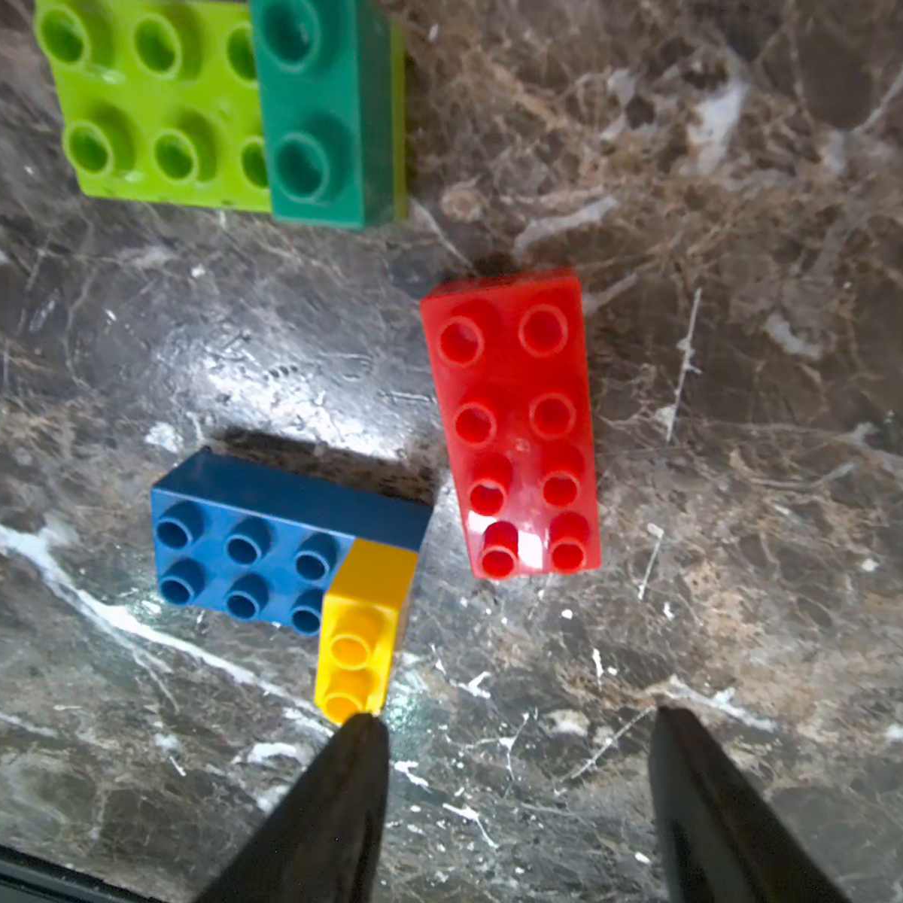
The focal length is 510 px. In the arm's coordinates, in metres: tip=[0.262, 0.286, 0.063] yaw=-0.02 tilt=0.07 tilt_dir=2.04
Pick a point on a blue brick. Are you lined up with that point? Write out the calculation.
Blue brick: at (253, 531)
Spot straight below the gripper: (529, 559)
Offset right in the image ~ -0.064 m
Offset up in the image ~ 0.021 m
Image right, in the arm's axes = (cos(yaw), sin(yaw)) = (cos(-0.02), sin(-0.02)) = (1.000, -0.020)
Image up, in the arm's axes = (-sin(yaw), cos(yaw)) = (0.020, 1.000)
Move = offset right * image right + offset up * image up = -0.064 * (1.000, -0.020) + 0.021 * (0.020, 1.000) = (-0.064, 0.022) m
Goal = tip + move = (0.262, 0.286) + (-0.064, 0.022) = (0.198, 0.308) m
Length of the move = sqrt((-0.064)**2 + 0.022**2) = 0.068 m
Lined up (within 0.02 m)? 0.068 >= 0.02, so no
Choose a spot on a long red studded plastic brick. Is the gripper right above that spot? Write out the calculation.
Long red studded plastic brick: at (504, 327)
Spot straight below the gripper: (529, 559)
Offset right in the image ~ -0.004 m
Offset up in the image ~ 0.066 m
Image right, in the arm's axes = (cos(yaw), sin(yaw)) = (cos(-0.02), sin(-0.02)) = (1.000, -0.020)
Image up, in the arm's axes = (-sin(yaw), cos(yaw)) = (0.020, 1.000)
Move = offset right * image right + offset up * image up = -0.004 * (1.000, -0.020) + 0.066 * (0.020, 1.000) = (-0.003, 0.066) m
Goal = tip + move = (0.262, 0.286) + (-0.003, 0.066) = (0.259, 0.352) m
Length of the move = sqrt((-0.003)**2 + 0.066**2) = 0.066 m
Lined up (within 0.02 m)? 0.066 >= 0.02, so no
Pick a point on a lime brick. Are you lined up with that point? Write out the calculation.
Lime brick: at (153, 67)
Spot straight below the gripper: (529, 559)
Offset right in the image ~ -0.069 m
Offset up in the image ~ 0.109 m
Image right, in the arm's axes = (cos(yaw), sin(yaw)) = (cos(-0.02), sin(-0.02)) = (1.000, -0.020)
Image up, in the arm's axes = (-sin(yaw), cos(yaw)) = (0.020, 1.000)
Move = offset right * image right + offset up * image up = -0.069 * (1.000, -0.020) + 0.109 * (0.020, 1.000) = (-0.067, 0.110) m
Goal = tip + move = (0.262, 0.286) + (-0.067, 0.110) = (0.195, 0.396) m
Length of the move = sqrt((-0.067)**2 + 0.110**2) = 0.129 m
Lined up (within 0.02 m)? 0.129 >= 0.02, so no
